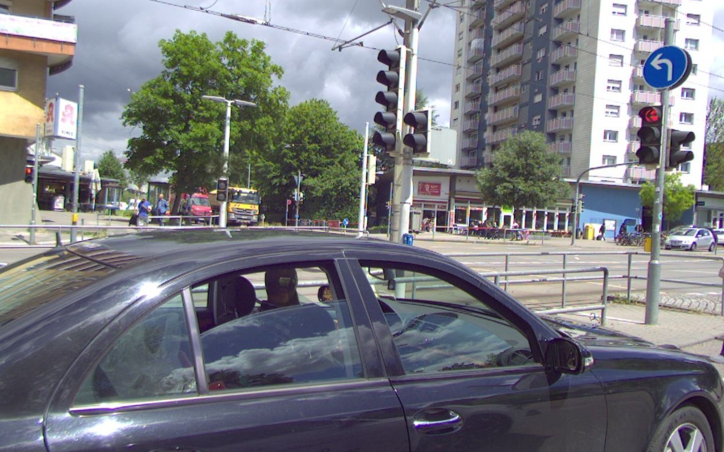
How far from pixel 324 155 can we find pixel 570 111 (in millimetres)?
30478

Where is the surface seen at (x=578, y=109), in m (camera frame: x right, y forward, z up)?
(24.93, 68.19, 13.09)

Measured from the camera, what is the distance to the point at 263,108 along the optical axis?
32368mm

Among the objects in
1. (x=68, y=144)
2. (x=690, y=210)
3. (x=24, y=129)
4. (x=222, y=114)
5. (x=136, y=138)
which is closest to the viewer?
(x=68, y=144)

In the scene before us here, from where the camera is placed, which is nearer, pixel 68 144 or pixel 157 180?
pixel 68 144

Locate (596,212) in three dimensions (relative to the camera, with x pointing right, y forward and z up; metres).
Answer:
(24.92, 63.14, 1.45)

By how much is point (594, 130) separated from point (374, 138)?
214 feet

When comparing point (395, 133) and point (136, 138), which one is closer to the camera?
point (395, 133)

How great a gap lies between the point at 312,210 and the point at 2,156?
38.8 meters

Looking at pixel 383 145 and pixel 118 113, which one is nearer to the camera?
pixel 383 145

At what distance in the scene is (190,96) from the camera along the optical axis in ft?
94.5

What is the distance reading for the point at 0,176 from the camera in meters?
22.4

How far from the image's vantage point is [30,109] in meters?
21.9

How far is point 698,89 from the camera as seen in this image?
69878 millimetres

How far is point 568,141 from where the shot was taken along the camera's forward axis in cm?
6977

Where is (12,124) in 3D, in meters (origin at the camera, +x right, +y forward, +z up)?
(-14.22, 21.56, 3.98)

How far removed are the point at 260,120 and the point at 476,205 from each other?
116 ft

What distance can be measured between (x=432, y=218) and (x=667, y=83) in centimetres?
5168

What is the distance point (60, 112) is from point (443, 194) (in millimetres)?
43365

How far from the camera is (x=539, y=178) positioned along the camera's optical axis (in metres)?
50.5

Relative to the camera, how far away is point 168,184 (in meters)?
30.1

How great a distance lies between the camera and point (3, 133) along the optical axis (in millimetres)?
22465

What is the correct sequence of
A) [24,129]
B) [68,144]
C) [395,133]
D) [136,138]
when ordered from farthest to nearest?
1. [136,138]
2. [24,129]
3. [68,144]
4. [395,133]
